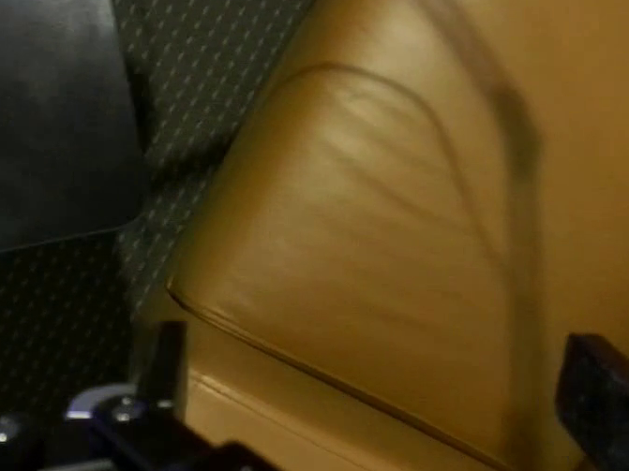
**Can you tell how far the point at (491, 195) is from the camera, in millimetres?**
approximately 738 millimetres

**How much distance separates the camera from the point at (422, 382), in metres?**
approximately 0.733 metres

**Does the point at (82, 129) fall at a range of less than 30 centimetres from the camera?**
no

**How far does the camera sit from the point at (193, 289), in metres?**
approximately 0.712 metres

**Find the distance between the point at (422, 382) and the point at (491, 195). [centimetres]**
approximately 20.9 centimetres

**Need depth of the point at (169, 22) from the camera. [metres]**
approximately 1.136 metres

